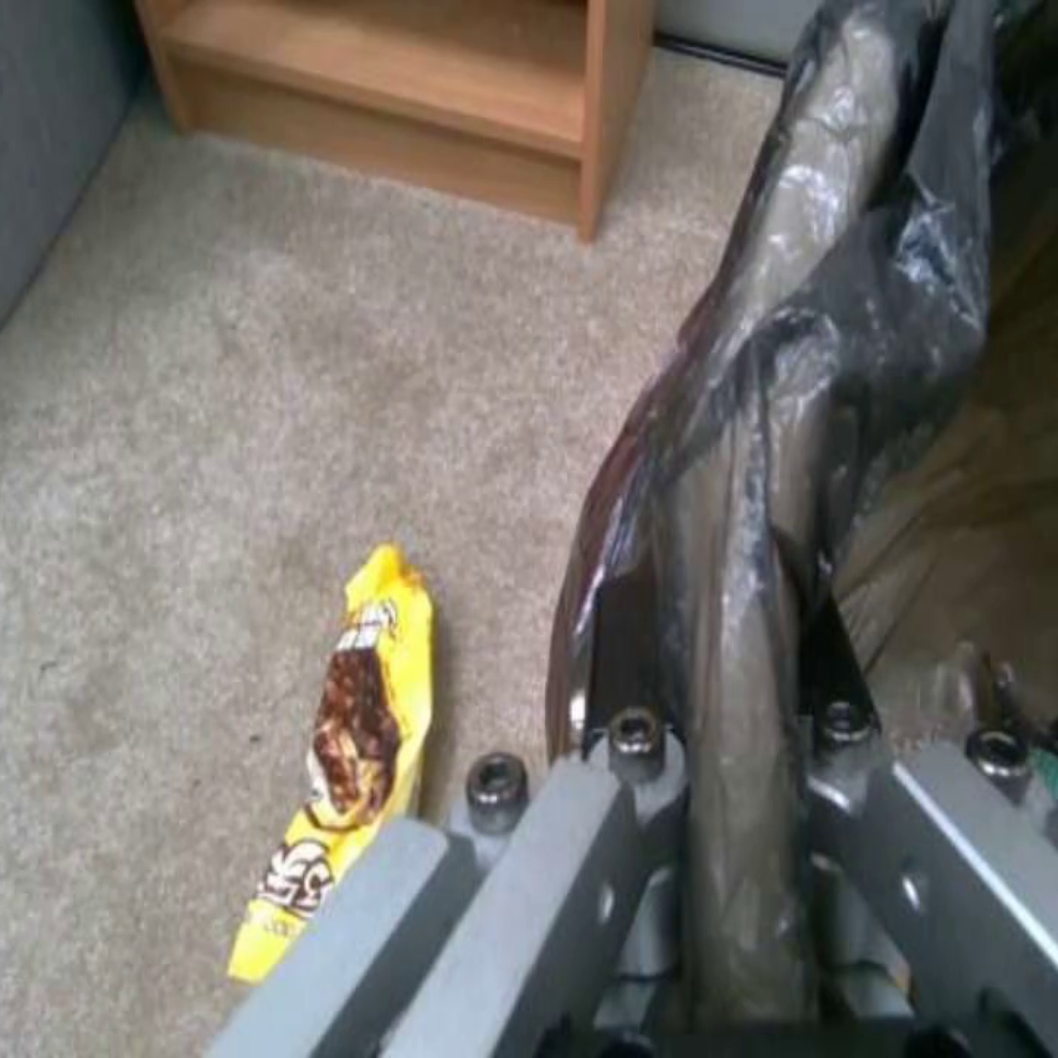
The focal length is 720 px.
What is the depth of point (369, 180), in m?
0.650
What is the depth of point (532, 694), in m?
0.432
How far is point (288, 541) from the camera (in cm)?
46.3
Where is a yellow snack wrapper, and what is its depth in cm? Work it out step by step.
Location: (346, 766)
Opposite edges: (306, 760), (417, 796)
Size in pixels = √((417 − 306)² + (796 − 760)²) = 117 px
True size ≈ 5.7 cm
Depth = focal length × true size / size in pixels = 720 × 5.7 / 117 = 35.1 cm
